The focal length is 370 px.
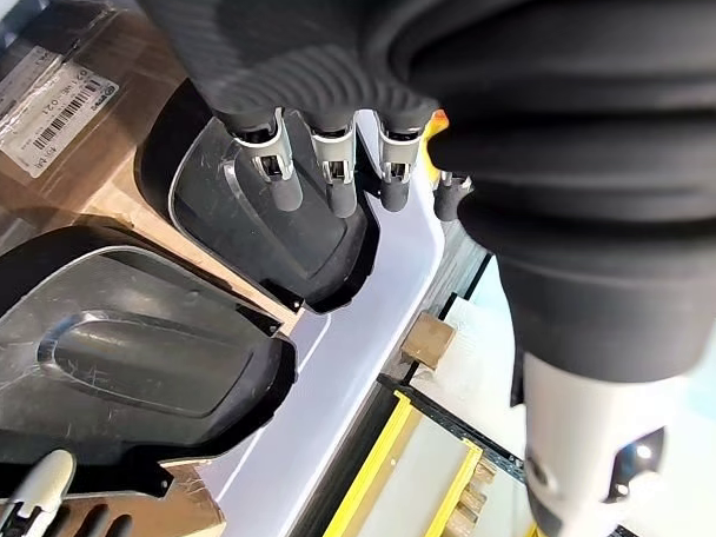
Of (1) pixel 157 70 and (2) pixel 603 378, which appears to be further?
(1) pixel 157 70

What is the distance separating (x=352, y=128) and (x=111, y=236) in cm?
17.9

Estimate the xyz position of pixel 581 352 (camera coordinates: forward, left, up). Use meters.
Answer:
(0.061, -0.037, -0.014)

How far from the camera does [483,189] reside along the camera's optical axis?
0.218 ft

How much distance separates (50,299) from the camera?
0.237 m

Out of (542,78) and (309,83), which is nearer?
(542,78)

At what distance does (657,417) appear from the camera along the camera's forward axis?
6.3 centimetres

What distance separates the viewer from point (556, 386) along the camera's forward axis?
0.068m

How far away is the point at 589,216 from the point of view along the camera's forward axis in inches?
2.07

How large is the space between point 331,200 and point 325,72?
10.1 cm

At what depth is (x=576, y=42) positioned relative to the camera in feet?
0.142

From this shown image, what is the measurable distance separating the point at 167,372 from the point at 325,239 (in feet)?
0.629

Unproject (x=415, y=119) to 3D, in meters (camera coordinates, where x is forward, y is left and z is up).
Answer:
(0.114, -0.017, 0.045)

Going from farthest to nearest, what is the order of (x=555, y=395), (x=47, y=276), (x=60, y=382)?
(x=60, y=382) → (x=47, y=276) → (x=555, y=395)

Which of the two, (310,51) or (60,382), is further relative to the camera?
(60,382)

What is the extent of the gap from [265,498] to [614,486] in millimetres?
413

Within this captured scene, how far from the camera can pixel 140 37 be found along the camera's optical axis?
31.0 centimetres

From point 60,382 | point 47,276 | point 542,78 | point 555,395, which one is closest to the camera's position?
point 542,78

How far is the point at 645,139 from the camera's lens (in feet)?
0.147

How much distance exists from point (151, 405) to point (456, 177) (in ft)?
1.039

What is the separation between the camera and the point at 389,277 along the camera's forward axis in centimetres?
45.9

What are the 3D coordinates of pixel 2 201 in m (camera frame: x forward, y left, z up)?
(0.265, 0.252, 0.047)
